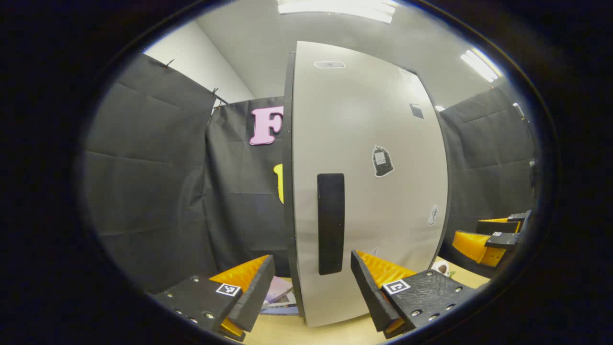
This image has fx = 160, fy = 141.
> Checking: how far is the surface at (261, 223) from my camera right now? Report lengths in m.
Depth: 0.873 m.
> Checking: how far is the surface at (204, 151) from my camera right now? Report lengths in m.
Depth: 0.924 m.
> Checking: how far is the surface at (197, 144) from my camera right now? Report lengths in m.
Depth: 0.851 m.
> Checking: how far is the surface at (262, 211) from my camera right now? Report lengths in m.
Depth: 0.892 m.
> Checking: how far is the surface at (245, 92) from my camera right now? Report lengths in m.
Depth: 2.264 m.
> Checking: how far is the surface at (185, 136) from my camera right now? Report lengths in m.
Depth: 0.745 m.
